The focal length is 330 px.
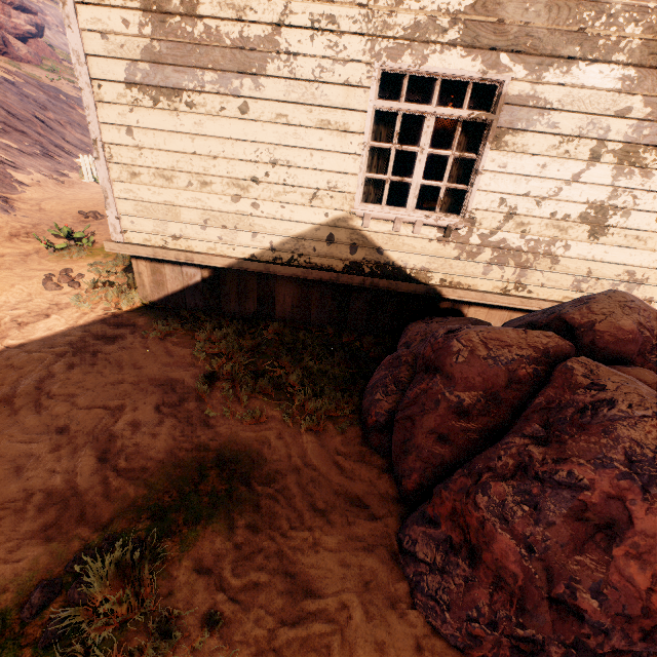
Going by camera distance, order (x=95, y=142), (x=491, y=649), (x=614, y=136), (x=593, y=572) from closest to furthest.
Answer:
(x=593, y=572)
(x=491, y=649)
(x=614, y=136)
(x=95, y=142)

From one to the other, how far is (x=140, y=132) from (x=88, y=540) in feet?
14.0

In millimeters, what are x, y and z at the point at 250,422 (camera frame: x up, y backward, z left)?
(-986, -3447, 813)

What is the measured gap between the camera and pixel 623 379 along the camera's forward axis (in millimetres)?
1989

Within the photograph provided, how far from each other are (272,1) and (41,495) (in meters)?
4.93

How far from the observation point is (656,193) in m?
3.77

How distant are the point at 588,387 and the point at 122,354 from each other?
474cm

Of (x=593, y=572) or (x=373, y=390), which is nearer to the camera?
(x=593, y=572)

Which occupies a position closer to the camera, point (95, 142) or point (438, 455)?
point (438, 455)

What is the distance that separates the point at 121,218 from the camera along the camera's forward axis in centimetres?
454

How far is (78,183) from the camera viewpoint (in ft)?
40.9

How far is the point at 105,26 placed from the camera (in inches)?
138

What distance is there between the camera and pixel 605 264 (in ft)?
13.8

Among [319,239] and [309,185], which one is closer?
[309,185]

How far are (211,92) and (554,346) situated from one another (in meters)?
4.27

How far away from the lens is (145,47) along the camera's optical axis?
11.7ft

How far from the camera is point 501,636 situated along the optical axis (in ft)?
6.29

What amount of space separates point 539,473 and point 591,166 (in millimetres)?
3651

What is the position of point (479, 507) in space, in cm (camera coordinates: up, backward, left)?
(-112, -205, -95)

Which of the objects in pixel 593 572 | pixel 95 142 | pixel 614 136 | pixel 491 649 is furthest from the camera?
pixel 95 142

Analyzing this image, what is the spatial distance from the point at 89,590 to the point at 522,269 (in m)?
5.26

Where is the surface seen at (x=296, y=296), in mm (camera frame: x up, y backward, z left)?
(490, -4980, 490)

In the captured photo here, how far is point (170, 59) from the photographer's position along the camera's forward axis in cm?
358
